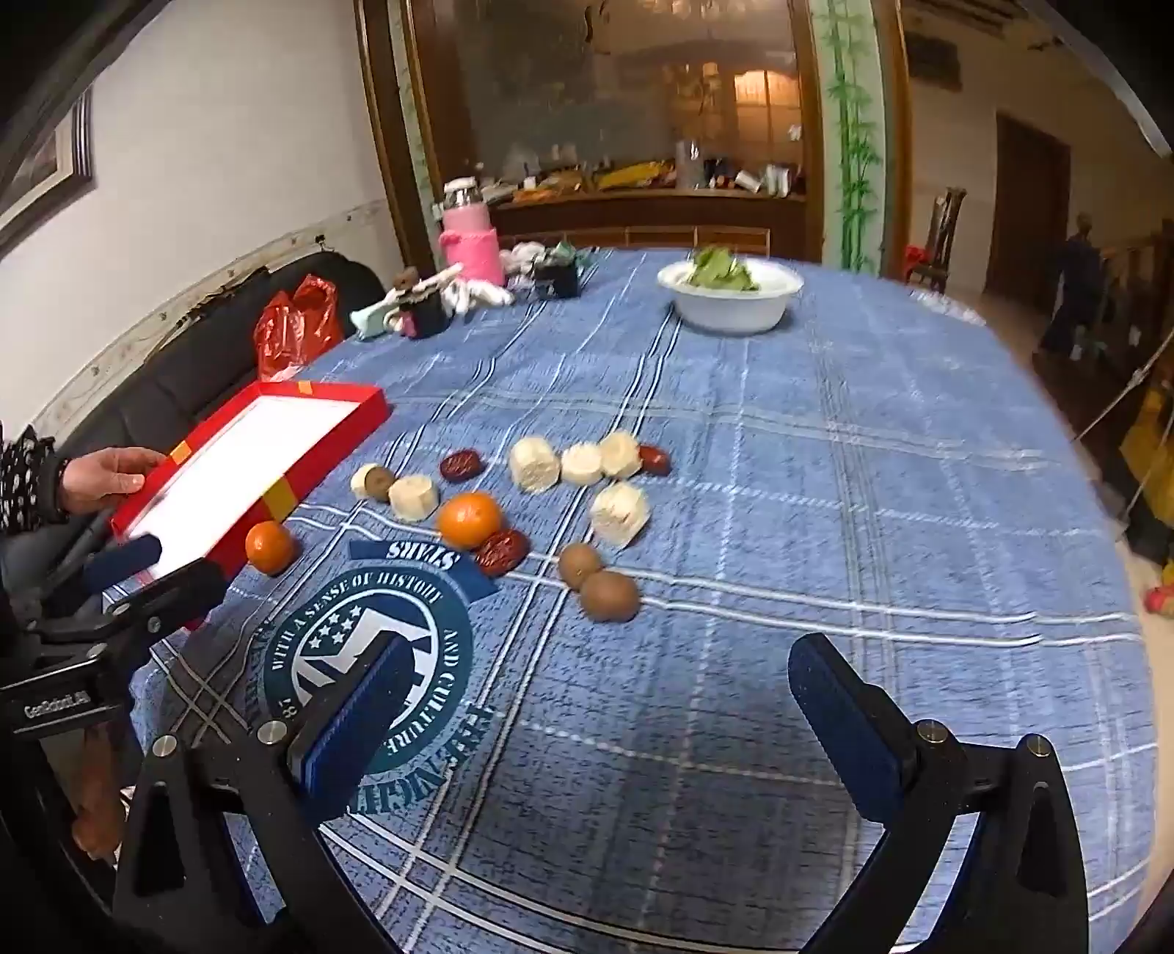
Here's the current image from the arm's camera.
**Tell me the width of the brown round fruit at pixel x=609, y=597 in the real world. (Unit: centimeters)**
Around 2.8 cm, I'd say.

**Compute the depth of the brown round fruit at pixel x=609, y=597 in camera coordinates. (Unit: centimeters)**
20.3 cm from the camera.

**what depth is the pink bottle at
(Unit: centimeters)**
56.1 cm, roughly.

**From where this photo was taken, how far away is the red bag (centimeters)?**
85.6 cm, roughly.

